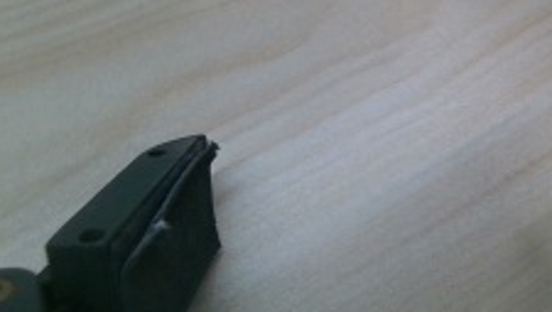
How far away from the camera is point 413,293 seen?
104 mm

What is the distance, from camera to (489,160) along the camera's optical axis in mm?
113

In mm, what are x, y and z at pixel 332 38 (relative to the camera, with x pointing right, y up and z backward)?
(13, 28, -123)

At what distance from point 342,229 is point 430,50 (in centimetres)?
4.8

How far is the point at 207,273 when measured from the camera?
106 mm

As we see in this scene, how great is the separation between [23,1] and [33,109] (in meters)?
0.027

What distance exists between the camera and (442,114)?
11.7 centimetres

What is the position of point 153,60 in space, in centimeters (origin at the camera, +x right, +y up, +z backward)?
(-2.6, 2.1, -12.1)

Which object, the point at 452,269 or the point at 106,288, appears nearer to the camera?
the point at 106,288

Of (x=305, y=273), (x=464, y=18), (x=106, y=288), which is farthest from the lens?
(x=464, y=18)

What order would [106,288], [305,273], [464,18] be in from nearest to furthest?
[106,288] → [305,273] → [464,18]

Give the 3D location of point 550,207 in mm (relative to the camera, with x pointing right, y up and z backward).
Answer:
(60, -11, -110)

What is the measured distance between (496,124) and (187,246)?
0.245ft

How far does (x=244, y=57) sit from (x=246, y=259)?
0.147ft

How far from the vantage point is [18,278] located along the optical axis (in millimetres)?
67

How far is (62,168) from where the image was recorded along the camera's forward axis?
113mm

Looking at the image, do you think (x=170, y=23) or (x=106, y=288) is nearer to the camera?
(x=106, y=288)

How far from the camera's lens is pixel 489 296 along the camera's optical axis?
103 millimetres

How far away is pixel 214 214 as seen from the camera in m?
0.105

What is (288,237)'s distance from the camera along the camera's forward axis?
0.108 m

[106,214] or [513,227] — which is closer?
[106,214]

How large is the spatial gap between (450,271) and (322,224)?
28mm
